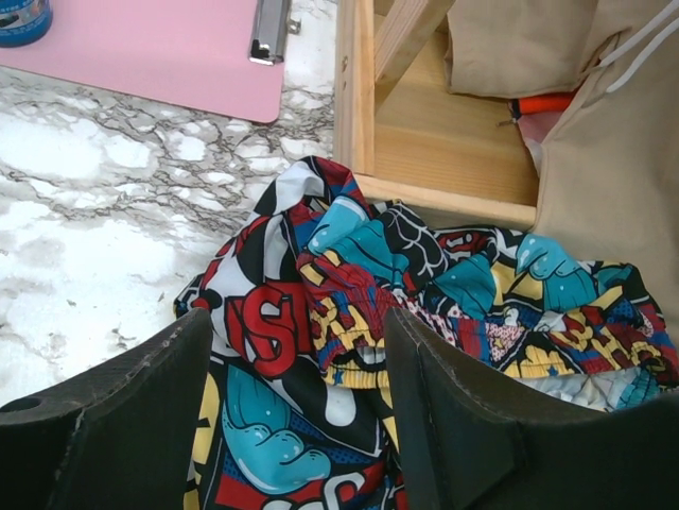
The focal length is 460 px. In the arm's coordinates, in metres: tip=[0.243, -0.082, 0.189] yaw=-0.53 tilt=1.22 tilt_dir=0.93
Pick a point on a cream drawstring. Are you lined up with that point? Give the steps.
Cream drawstring: pixel (623, 48)
Going straight down, the gripper lands at: (245, 363)
Error right in the picture ≈ 0.255 m
Error up in the picture ≈ 0.222 m
Picture right, in the arm's axes = (cos(yaw), sin(yaw)) = (cos(-0.53), sin(-0.53)) = (0.863, -0.506)
Picture up, in the arm's axes = (-sin(yaw), cos(yaw)) = (0.506, 0.863)
Move = error right × picture right + error up × picture up = 0.255 × (0.863, -0.506) + 0.222 × (0.506, 0.863) = (0.332, 0.063) m
New position = tip + move = (0.243, -0.082) + (0.332, 0.063) = (0.575, -0.019) m
Length of the move = √(0.332² + 0.063²) = 0.338 m
Lined up (within 0.02 m)? 0.338 ≥ 0.02, so no
